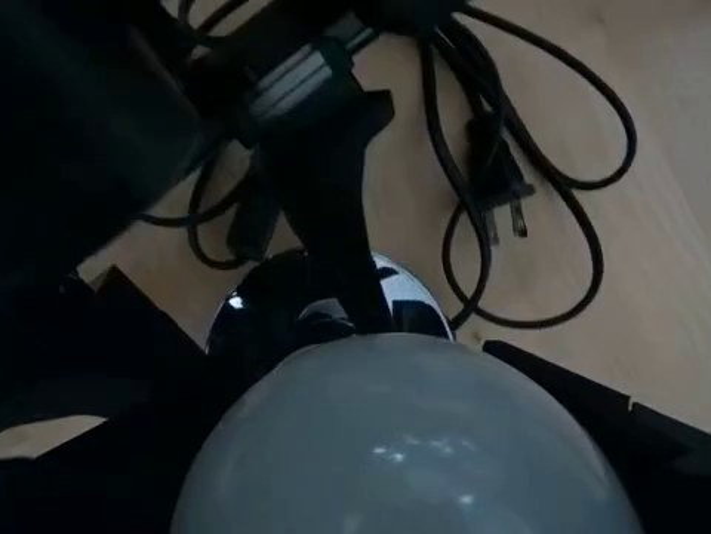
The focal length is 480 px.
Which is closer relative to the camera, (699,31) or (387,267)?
(387,267)

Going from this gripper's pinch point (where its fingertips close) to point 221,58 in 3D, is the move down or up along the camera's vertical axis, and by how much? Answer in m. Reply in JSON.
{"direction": "up", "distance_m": 0.061}

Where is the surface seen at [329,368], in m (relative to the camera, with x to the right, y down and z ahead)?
(-0.004, 0.015, 0.071)

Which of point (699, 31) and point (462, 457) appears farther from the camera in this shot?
point (699, 31)

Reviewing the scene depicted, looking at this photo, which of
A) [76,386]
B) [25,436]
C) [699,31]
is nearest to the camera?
[76,386]

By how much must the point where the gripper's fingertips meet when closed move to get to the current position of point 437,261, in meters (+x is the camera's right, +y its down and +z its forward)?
(0.031, -0.021, 0.098)

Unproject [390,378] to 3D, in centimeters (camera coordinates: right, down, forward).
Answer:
(0.5, 1.6, 6.9)

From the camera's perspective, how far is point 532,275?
213 millimetres

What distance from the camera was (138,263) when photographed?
0.194 metres

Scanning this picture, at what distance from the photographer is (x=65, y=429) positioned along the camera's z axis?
191 mm

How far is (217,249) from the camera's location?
19.7cm

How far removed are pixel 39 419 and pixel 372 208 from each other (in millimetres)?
141

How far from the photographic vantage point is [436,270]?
0.208 m

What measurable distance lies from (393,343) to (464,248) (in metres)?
0.141

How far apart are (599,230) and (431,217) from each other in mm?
74

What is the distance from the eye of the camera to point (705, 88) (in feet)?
0.722

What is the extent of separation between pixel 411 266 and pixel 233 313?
0.077m

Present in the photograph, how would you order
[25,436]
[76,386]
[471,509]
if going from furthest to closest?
[25,436]
[76,386]
[471,509]

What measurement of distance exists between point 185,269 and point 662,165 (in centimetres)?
21.1

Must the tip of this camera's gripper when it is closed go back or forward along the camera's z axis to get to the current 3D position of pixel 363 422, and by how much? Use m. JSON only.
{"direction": "back", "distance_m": 0.045}

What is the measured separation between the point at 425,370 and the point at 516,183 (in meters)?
0.157

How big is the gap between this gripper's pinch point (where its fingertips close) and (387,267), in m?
0.085

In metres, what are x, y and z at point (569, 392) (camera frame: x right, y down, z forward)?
(0.034, 0.020, 0.079)

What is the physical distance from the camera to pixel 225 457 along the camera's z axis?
6.5 cm

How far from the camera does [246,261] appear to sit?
19.4cm

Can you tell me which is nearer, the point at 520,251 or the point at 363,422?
the point at 363,422

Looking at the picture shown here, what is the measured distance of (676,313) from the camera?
0.724 ft
